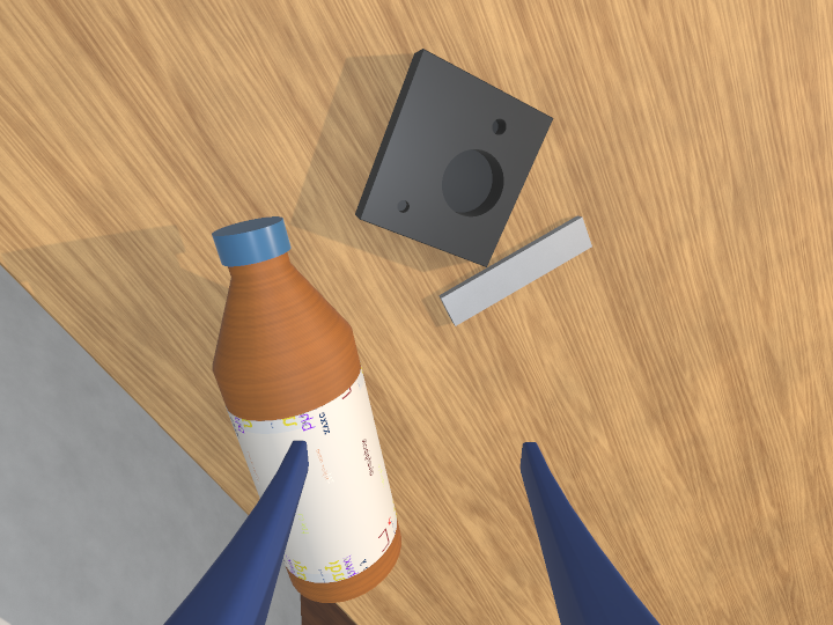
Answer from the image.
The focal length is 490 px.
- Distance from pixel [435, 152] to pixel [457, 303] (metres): 0.085
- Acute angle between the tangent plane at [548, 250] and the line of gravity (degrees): 90
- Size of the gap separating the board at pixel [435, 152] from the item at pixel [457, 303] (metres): 0.007
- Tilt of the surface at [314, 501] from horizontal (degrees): 6
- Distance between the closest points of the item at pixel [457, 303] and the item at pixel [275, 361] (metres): 0.057
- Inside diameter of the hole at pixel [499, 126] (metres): 0.008
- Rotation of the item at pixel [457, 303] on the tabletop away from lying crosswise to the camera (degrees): 27
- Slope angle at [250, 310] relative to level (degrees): 35
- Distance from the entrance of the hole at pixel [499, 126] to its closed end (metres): 0.010
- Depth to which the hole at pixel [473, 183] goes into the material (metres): 0.015
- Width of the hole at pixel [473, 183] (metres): 0.033
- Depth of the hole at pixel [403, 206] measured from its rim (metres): 0.006
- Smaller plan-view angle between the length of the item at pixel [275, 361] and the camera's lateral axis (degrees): 80
